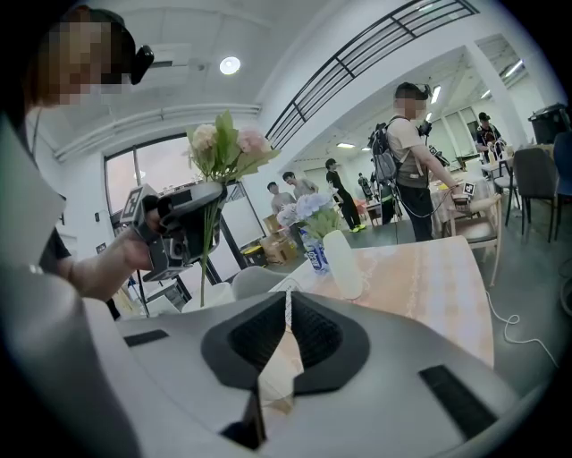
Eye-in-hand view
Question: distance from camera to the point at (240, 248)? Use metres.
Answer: The camera is 3.5 meters from the point at (240, 248).

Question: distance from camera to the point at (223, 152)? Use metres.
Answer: The camera is 0.2 meters from the point at (223, 152).

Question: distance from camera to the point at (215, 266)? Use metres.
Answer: The camera is 3.0 meters from the point at (215, 266).

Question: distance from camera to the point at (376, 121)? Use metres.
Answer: The camera is 3.0 meters from the point at (376, 121).

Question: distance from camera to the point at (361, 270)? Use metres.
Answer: The camera is 0.4 meters from the point at (361, 270).

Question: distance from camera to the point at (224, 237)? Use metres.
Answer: The camera is 3.3 meters from the point at (224, 237).

